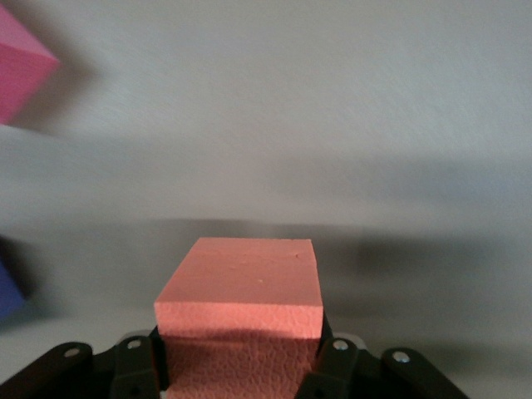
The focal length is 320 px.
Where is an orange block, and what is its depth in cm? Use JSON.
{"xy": [238, 311], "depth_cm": 11.6}
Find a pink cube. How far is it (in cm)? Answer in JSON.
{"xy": [27, 62], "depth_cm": 18.9}
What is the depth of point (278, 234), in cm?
23.7
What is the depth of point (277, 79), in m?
0.21
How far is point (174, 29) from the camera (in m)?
0.21
